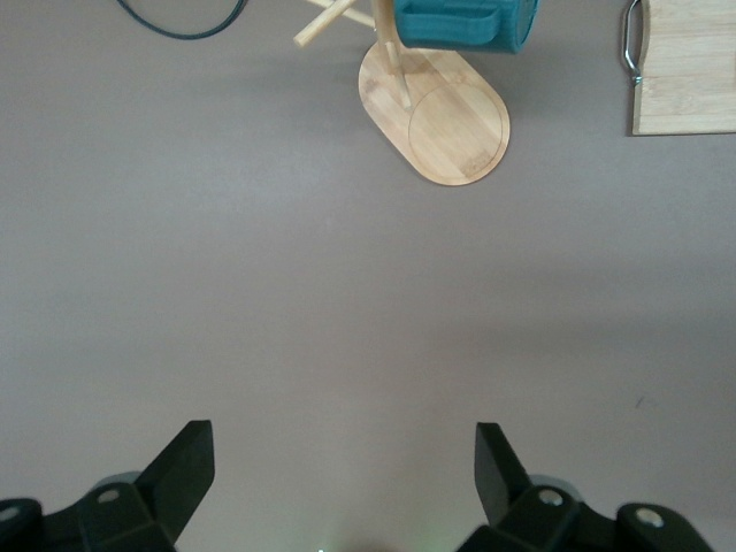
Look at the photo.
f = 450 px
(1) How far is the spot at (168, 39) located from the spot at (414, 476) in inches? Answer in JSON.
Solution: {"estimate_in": 27.4}
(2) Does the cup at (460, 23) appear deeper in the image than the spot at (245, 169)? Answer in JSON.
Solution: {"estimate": false}
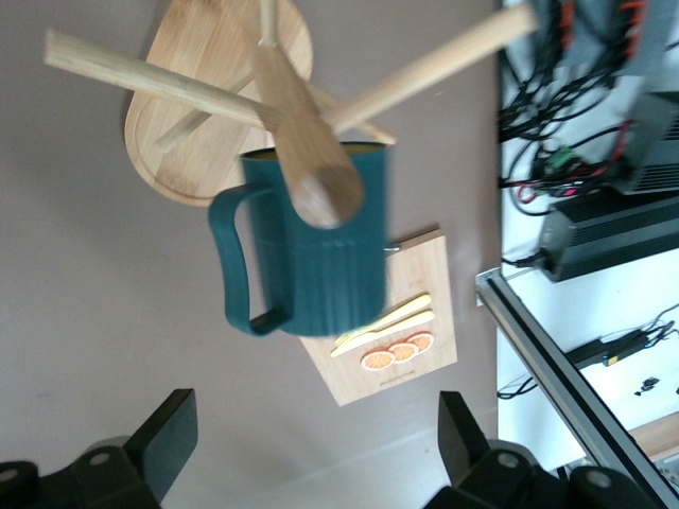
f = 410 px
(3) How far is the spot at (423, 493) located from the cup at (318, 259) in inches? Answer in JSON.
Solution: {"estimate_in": 53.3}
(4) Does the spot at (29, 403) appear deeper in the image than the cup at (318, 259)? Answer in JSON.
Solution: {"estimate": true}
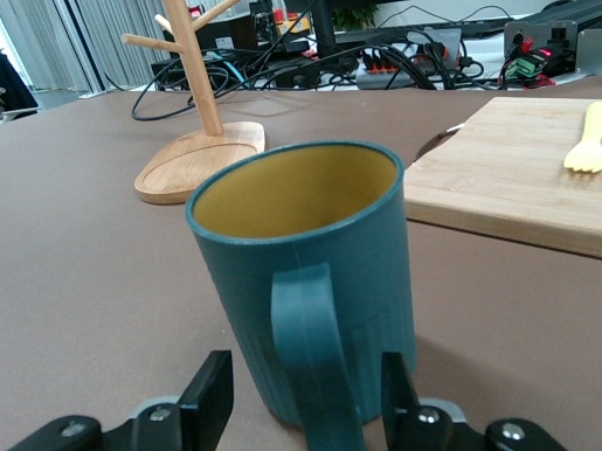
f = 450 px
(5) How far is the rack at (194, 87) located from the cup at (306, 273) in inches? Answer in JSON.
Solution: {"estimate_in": 18.4}
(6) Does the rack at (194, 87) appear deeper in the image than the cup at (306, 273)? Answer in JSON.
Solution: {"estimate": true}
